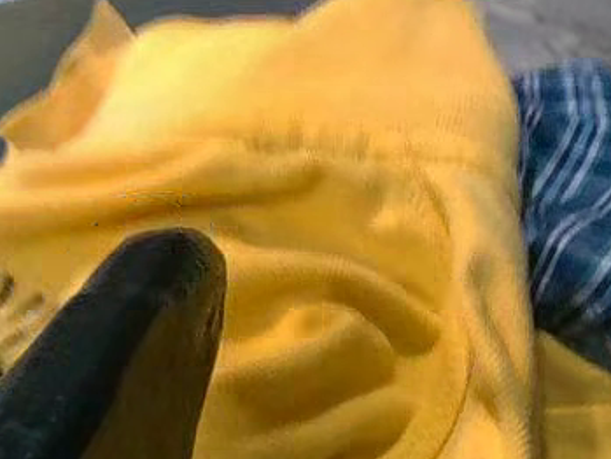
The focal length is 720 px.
Prompt: Estimate how far from the lens the yellow shirt near 337,333 is. I need it in cm. A rough figure will do. Just the number.
Response: 14

Prompt: Guess how far the spot at 464,53 is from the lens. I need it in cm. A rough figure will do. Just the number.
Response: 19

Prompt: please estimate depth for the spot at 196,333
I need it in cm. A rough figure will do. Just the number.
Response: 9

Prompt: Where along the depth axis is the spot at 291,417, counting from the camera, in cm? A rough figure will do. Just the number.
Response: 13

Prompt: The spot at 519,328 and the spot at 254,53: which is further from the camera?
Response: spot at 254,53

Prompt: Estimate how far from the lens the spot at 426,39 is. I need it in cm. A rough figure will do. Just the number.
Response: 19

Prompt: From the camera, how far is the spot at 168,121, in cm? A rough figure will do. Just the number.
Response: 19

